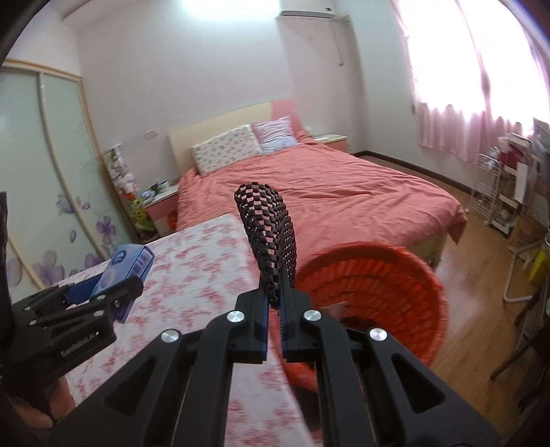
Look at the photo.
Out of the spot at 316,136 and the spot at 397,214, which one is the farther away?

The spot at 316,136.

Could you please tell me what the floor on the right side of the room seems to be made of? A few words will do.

Wood or wood-look flooring

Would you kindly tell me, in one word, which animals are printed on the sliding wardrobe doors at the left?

Flowers

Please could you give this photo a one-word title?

Bedroom

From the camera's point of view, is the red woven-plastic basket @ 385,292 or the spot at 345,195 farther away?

The spot at 345,195.

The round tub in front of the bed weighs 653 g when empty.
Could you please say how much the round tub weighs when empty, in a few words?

653 g

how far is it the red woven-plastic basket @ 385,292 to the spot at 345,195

78 cm.

